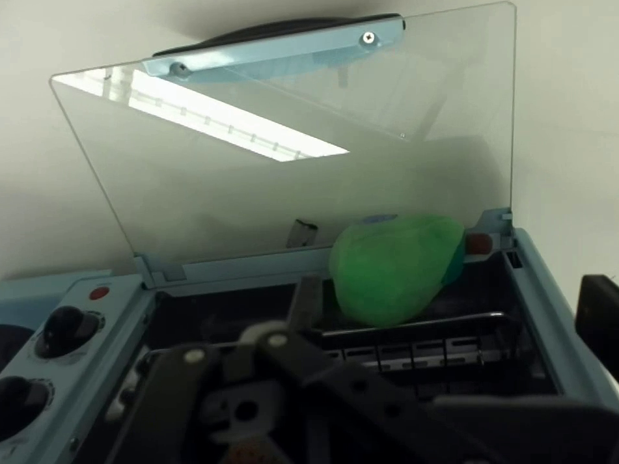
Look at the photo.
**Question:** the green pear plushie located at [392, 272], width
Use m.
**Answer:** The green pear plushie located at [392, 272]: about 0.08 meters.

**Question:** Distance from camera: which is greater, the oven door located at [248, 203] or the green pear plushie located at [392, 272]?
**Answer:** I think the oven door.

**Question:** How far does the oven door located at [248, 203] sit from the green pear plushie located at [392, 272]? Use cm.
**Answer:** Around 14 centimeters.

